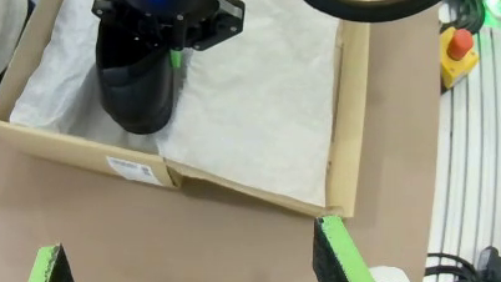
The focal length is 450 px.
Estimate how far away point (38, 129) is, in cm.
49.1
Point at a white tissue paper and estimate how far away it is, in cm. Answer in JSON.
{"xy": [251, 124], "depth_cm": 49.6}
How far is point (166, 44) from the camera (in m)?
0.371
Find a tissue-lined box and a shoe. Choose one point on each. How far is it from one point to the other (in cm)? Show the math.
Tissue-lined box: pixel (135, 165), depth ≈ 47.8 cm
Shoe: pixel (135, 68), depth ≈ 37.9 cm
Gap in the image plane ≈ 9.6 cm
Depth gap = 47.8 - 37.9 = 9.9 cm
Distance = √(gap in the image plane² + depth gap²) = √(9.6² + 9.9²) = 13.8 cm
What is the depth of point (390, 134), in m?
0.555
